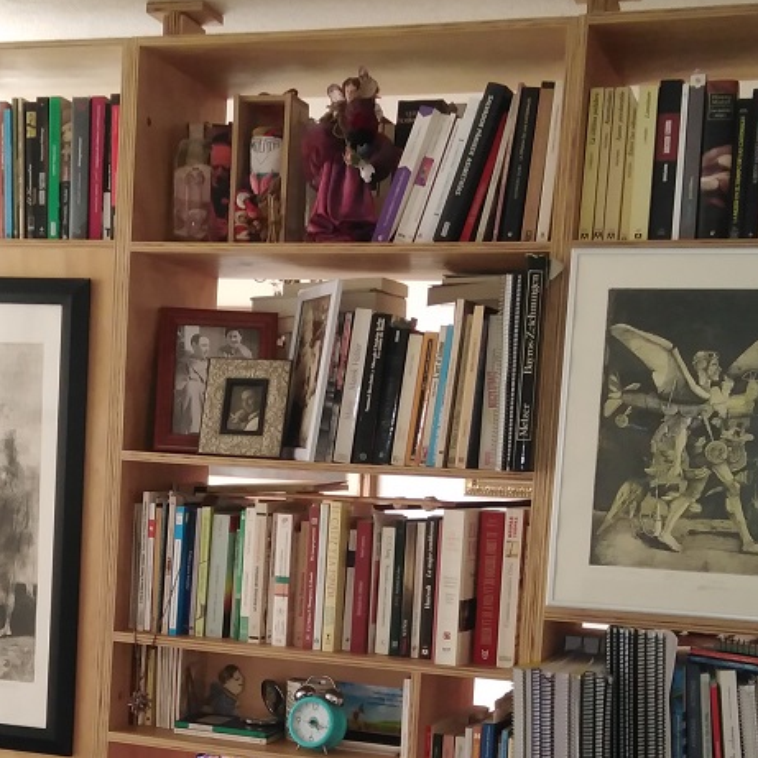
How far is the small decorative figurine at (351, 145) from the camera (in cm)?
238.1
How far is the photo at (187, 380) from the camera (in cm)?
249.1
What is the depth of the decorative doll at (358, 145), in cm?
238.1
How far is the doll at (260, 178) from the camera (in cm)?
243.9
